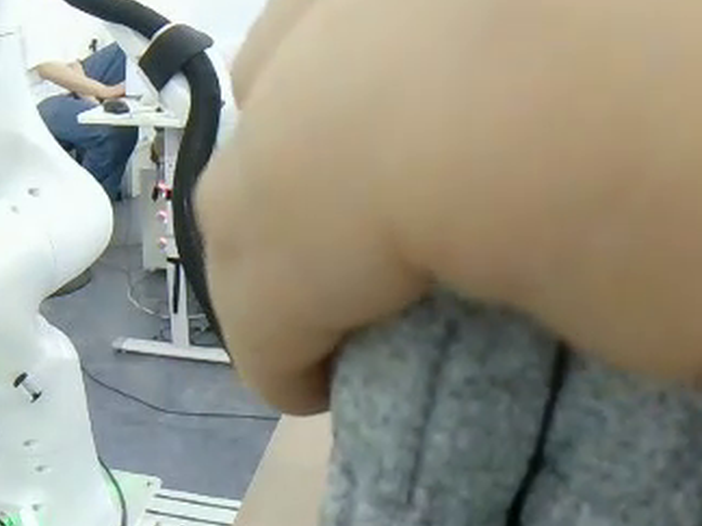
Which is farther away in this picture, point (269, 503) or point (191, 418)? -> Point (191, 418).
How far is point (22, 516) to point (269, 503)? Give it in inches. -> 10.5 inches.
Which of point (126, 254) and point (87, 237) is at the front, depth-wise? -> Point (87, 237).
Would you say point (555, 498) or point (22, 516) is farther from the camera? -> Point (22, 516).
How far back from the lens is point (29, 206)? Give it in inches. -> 26.3 inches.
